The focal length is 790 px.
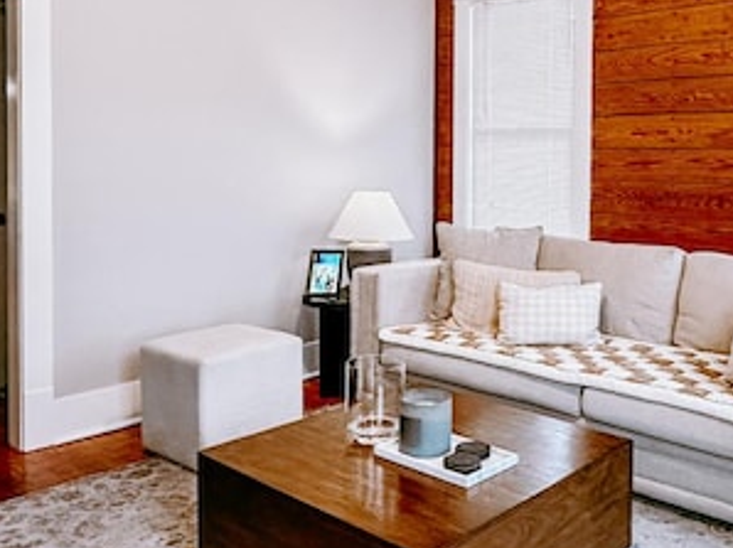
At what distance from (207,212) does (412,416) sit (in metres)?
2.24

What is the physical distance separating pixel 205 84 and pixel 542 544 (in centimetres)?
290

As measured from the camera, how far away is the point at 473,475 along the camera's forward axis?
2.18m

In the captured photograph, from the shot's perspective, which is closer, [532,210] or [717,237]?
[717,237]

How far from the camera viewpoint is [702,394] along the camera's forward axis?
8.75 ft

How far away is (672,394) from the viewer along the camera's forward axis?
106 inches

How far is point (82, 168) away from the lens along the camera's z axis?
3775 mm

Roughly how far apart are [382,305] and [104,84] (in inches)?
64.4

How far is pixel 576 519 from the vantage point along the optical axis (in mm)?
2223

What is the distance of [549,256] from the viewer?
12.8ft

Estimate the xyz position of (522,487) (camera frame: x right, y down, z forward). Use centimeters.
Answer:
(42, 56, 213)

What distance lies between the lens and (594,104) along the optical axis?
426 cm

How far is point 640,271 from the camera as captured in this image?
138 inches

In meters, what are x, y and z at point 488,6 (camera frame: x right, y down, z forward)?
(0.77, -1.70, 4.78)

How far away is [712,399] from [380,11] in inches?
126

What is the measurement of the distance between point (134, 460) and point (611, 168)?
2.73 metres

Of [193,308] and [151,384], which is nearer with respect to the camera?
[151,384]

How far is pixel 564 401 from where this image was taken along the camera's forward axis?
3.02m

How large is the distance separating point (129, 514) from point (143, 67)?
6.65ft

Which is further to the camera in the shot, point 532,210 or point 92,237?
point 532,210

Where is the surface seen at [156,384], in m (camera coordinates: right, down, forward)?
(-0.83, 0.44, 3.51)
